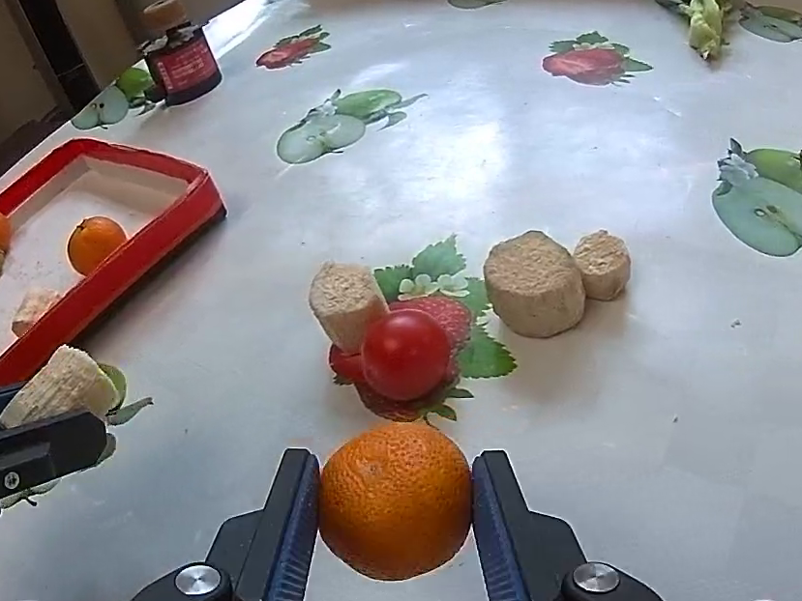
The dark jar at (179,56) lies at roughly 44.8 cm from the camera.
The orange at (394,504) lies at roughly 11.0 cm from the camera.
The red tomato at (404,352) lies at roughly 20.2 cm from the camera.
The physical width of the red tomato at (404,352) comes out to 3.1 cm.
